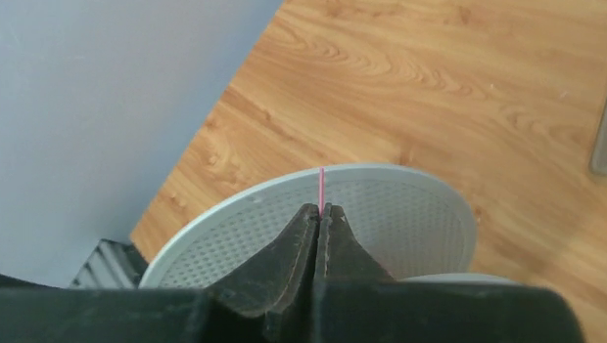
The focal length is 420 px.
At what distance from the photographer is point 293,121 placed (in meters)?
0.529

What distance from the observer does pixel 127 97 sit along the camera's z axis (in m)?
0.586

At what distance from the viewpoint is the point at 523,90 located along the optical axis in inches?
14.83

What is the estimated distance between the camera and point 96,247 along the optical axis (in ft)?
2.159

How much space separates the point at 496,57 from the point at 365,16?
0.606 feet

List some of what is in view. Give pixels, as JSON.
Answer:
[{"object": "pink cable", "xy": [321, 183]}]

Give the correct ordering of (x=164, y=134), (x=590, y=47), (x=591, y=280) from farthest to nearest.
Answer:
(x=164, y=134), (x=590, y=47), (x=591, y=280)

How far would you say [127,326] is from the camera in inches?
1.30

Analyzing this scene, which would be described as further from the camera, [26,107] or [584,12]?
[26,107]

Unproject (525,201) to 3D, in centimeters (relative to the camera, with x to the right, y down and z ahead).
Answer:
(18.9, 2.6, 34.4)

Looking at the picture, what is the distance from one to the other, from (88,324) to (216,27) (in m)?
0.635

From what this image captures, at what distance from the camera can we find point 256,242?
20.4cm

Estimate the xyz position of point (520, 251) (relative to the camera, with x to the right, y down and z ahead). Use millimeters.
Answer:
(179, 66, 334)

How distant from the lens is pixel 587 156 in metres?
0.328

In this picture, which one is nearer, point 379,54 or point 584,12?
point 584,12

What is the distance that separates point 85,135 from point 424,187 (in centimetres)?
51.3

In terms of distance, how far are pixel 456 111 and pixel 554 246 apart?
156 millimetres

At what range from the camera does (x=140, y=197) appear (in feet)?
2.176
